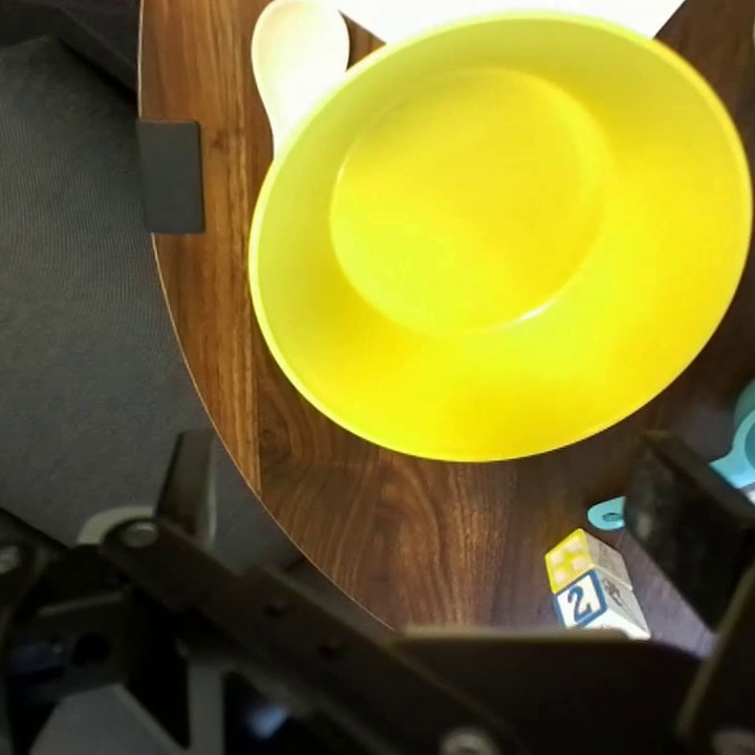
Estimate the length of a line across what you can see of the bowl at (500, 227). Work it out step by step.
Real size ~ 16.7 cm
Edges: (257, 318), (743, 156)
Apparent size = sqrt((743 - 257)**2 + (318 - 156)**2) = 512 px
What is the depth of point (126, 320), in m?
1.115
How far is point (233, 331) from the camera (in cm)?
38.0
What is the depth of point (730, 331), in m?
0.358
